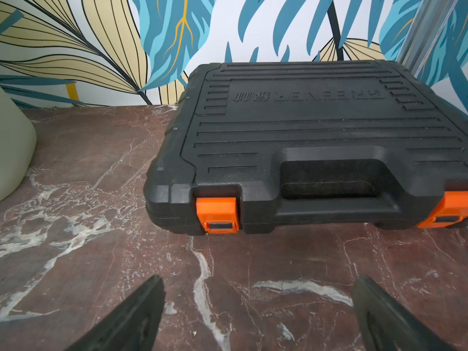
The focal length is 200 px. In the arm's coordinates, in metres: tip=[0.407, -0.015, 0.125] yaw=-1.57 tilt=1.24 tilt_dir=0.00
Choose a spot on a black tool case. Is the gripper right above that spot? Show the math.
Black tool case: pixel (316, 136)
Spot straight below the gripper: (259, 329)
Gap right in the picture ≈ 0.064 m
Gap up in the picture ≈ 0.148 m
Picture right, in the arm's axes = (cos(yaw), sin(yaw)) = (cos(-1.57), sin(-1.57)) = (0.001, -1.000)
Picture up, in the arm's axes = (-sin(yaw), cos(yaw)) = (1.000, 0.001)
Move = gap right × picture right + gap up × picture up = 0.064 × (0.001, -1.000) + 0.148 × (1.000, 0.001) = (0.148, -0.064) m
Target = tip + move = (0.407, -0.015) + (0.148, -0.064) = (0.555, -0.079) m
Distance to move = √(0.148² + (-0.064)²) = 0.161 m
Lined up (within 0.02 m)? 0.161 ≥ 0.02, so no
